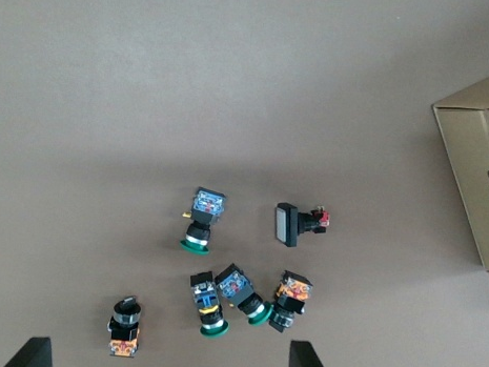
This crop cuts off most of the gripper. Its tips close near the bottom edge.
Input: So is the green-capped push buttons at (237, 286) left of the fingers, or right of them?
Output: right
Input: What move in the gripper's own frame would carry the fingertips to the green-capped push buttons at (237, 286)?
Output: right by 5.9 cm; down by 8.7 cm; forward by 34.0 cm
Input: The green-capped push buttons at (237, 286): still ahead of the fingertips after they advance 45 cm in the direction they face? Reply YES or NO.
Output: NO
